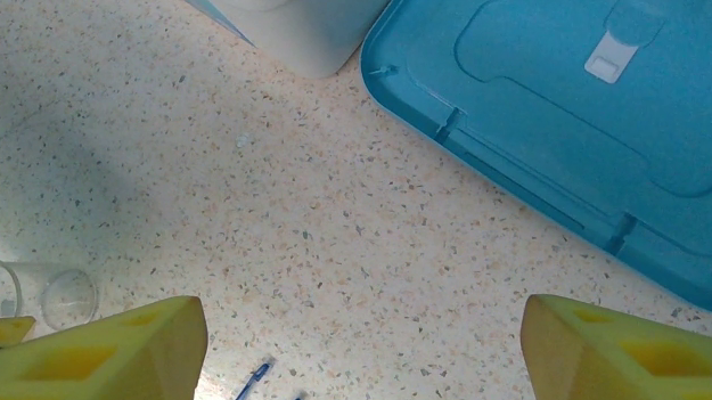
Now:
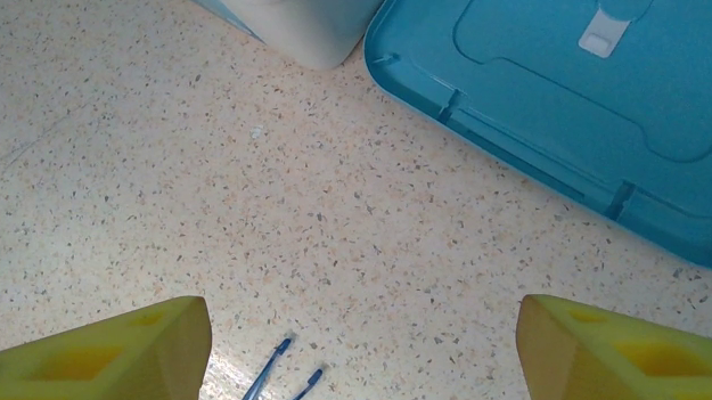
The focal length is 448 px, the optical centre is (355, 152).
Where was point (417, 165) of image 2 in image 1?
[410, 185]
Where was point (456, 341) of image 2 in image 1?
[443, 374]
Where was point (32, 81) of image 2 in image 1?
[2, 71]
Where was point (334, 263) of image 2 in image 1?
[318, 285]
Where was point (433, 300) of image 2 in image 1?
[421, 329]
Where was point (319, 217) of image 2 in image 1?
[305, 234]
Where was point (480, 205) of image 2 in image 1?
[474, 231]
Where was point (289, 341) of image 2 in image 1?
[268, 366]
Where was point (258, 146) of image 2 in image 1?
[243, 155]
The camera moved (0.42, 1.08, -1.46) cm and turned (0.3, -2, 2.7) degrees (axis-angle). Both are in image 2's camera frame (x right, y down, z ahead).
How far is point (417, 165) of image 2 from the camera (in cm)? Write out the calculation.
Match in image 1: (410, 185)
Lens distortion: small
Corrected for the turn = (410, 185) rotated by (-0.3, 2, -2.7) degrees = (428, 185)
Disparity in y = 185 − 165 = 20 px
Pixels from centre = 185 − 152 = 33 px
Depth = (focal length × move down − pixels from centre × move ahead) / disparity = (448 × 1.08 − 33 × (-1.46)) / 20 = (483.84 − (-48.18)) / 20 = 532.02 / 20 = 26.6 cm
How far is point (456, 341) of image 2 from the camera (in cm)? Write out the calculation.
Match in image 1: (443, 374)
Lens distortion: small
Corrected for the turn = (443, 374) rotated by (-0.3, 2, -2.7) degrees = (470, 374)
Disparity in y = 374 − 341 = 33 px
Pixels from centre = 374 − 152 = 222 px
Depth = (focal length × move down − pixels from centre × move ahead) / disparity = (448 × 1.08 − 222 × (-1.46)) / 33 = (483.84 − (-324.12)) / 33 = 807.96 / 33 = 24.5 cm
